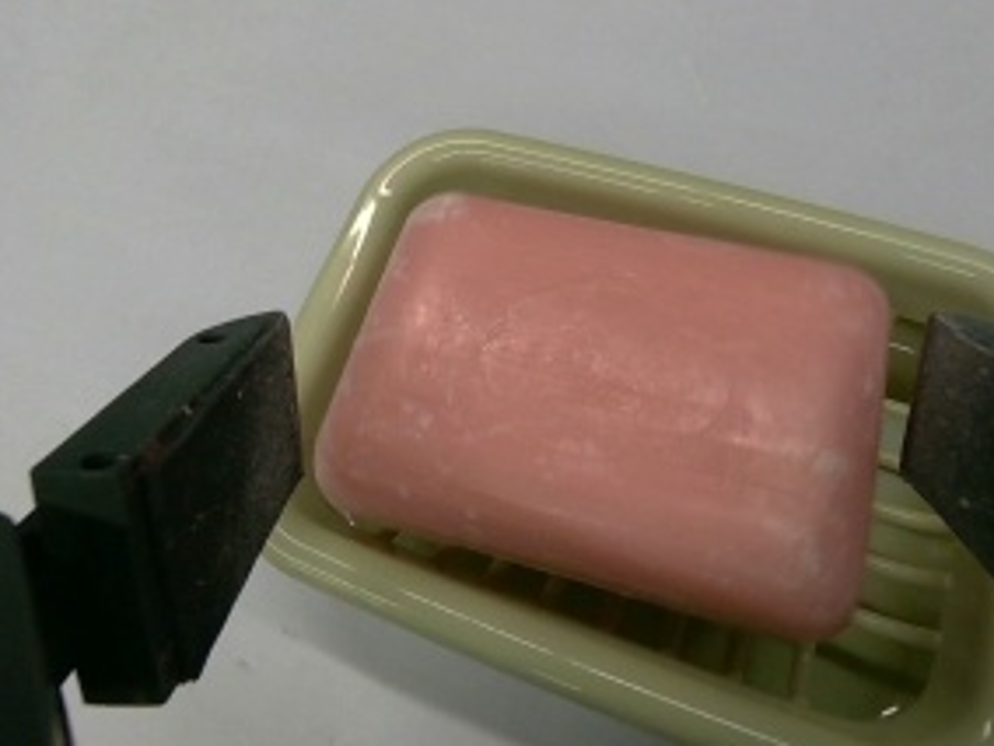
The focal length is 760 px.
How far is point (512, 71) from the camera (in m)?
0.19
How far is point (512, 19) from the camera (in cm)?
19.5
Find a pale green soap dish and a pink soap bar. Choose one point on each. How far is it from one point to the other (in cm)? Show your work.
Pale green soap dish: pixel (929, 677), depth: about 10.9 cm
Pink soap bar: pixel (603, 411), depth: about 10.6 cm
Gap in the image plane: about 6.1 cm
Depth gap = 10.9 - 10.6 = 0.3 cm
Total distance = sqrt(gap in the image plane^2 + depth gap^2) = sqrt(6.1^2 + 0.3^2) = 6.1 cm
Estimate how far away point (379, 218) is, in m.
0.14
